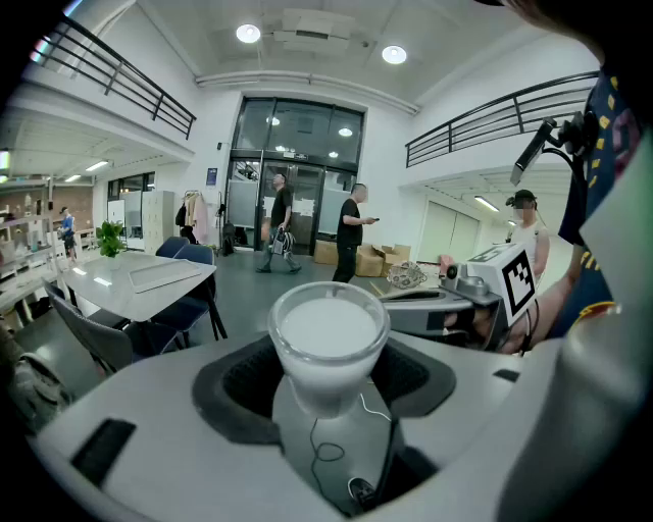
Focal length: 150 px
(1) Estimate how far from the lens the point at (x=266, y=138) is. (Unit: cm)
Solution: ~340.3cm.
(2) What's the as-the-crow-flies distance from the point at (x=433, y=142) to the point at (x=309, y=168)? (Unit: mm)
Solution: ~3236mm.
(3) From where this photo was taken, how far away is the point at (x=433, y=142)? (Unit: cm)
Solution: ~277.0cm.
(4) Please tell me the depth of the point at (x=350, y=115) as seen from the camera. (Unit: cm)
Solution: ~353.5cm.
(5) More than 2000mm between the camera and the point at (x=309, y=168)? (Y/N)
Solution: Y.
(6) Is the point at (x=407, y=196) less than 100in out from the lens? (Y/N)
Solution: N.
